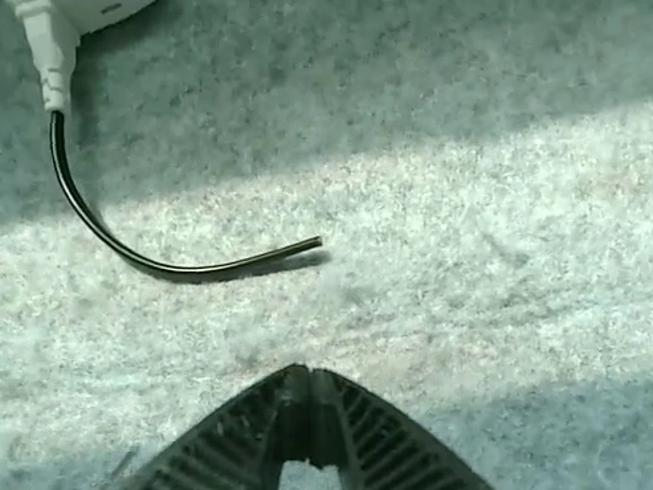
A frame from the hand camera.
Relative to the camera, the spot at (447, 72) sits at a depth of 0.223 m.
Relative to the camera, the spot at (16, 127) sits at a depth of 0.253 m.
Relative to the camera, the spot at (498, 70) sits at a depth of 0.220 m.
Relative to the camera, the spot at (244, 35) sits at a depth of 0.246 m.
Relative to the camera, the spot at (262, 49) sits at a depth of 0.242 m.
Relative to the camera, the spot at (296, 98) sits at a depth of 0.232 m.
